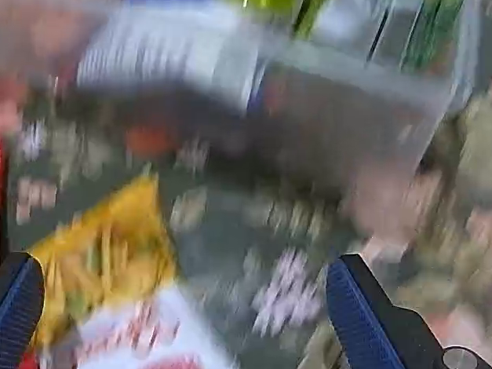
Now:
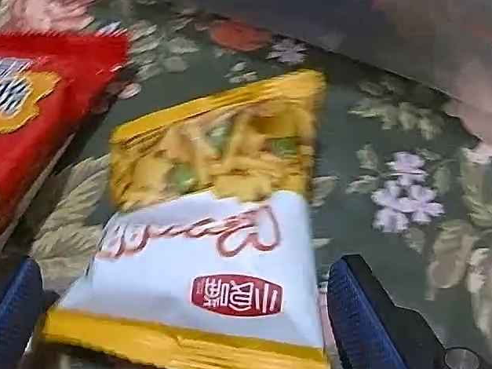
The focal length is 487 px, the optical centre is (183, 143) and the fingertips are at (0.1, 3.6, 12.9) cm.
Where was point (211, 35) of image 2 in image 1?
[126, 140]
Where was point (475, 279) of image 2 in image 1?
out of view
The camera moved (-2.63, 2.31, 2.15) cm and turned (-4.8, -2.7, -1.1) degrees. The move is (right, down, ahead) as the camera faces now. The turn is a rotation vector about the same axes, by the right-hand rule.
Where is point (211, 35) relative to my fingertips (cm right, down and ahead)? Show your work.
In image 1: (126, 140)
Lens distortion: small
With the camera's turn undone = (126, 140) rotated by (4.8, 2.7, 1.1) degrees = (149, 98)
Shift in y = 98 − 35 = 63 px
Pixels from centre = 98 − 143 = -45 px
Depth = (focal length × move down − pixels from centre × move ahead) / shift = (487 × 2.31 − (-45) × 2.15) / 63 = (1124.97 − (-96.75)) / 63 = 1221.72 / 63 = 19.4 cm
Right of the camera = (x − centre x) × depth / focal length = (211 − 183) × 19.4 / 487 = 1.1 cm
Down from the camera = (y − centre y) × depth / focal length = (35 − 143) × 19.4 / 487 = -4.3 cm
From the fingertips = (right, down, depth) − fingertips = (1.1, -4.3, 19.4) − (0.1, 3.6, 12.9) = (1.0, -7.9, 6.5) cm
Would the fingertips close on that exact spot? no
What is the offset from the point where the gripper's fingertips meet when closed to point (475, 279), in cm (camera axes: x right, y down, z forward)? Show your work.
In image 1: out of view, so can't triangulate
Depth ≈ 11.5 cm
Right of the camera ≈ 8.2 cm
Down from the camera ≈ 3.8 cm
From the fingertips = (right, down, depth) − fingertips = (8.2, 3.8, 11.5) − (0.1, 3.6, 12.9) = (8.1, 0.2, -1.4) cm
Would the fingertips close on that exact spot? no
